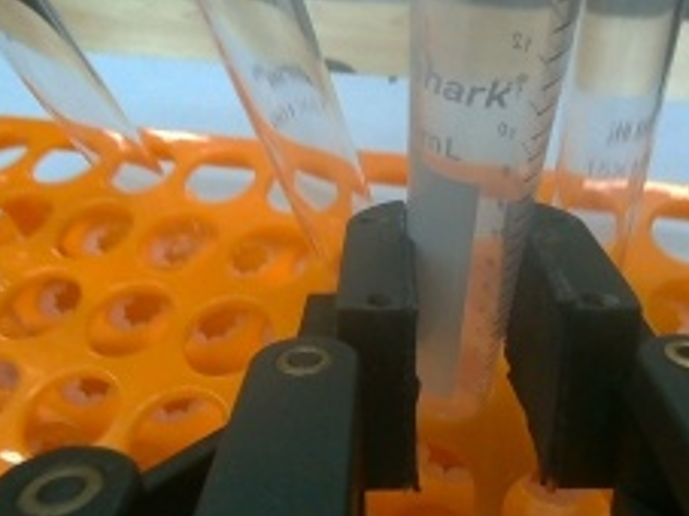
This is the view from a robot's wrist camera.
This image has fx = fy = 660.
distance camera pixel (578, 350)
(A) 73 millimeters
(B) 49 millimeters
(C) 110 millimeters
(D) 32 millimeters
(A) 73 millimeters
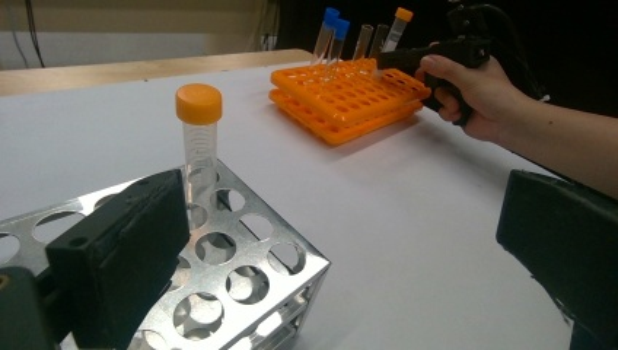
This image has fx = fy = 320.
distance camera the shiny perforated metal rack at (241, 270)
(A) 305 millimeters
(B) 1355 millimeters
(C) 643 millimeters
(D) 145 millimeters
(D) 145 millimeters
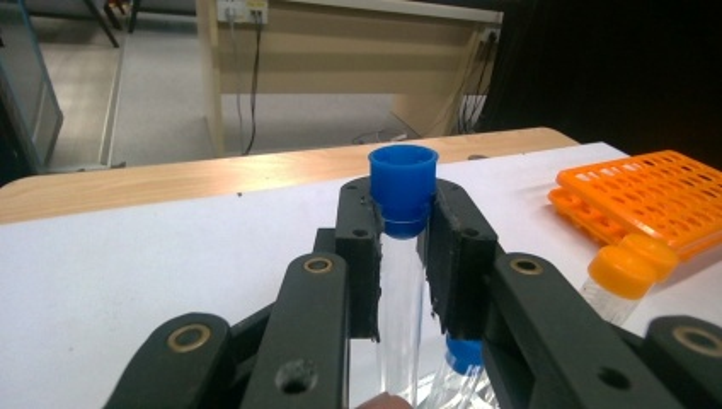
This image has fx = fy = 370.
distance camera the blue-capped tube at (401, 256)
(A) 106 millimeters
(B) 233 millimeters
(A) 106 millimeters
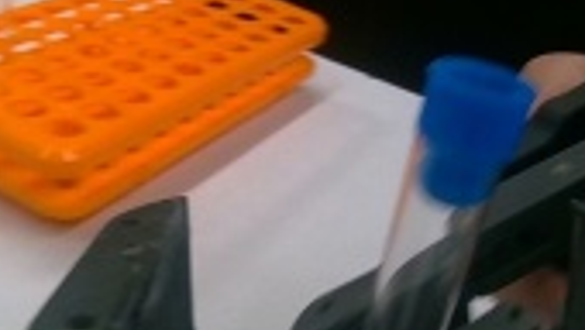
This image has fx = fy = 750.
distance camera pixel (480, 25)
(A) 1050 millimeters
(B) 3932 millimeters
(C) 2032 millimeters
(A) 1050 millimeters
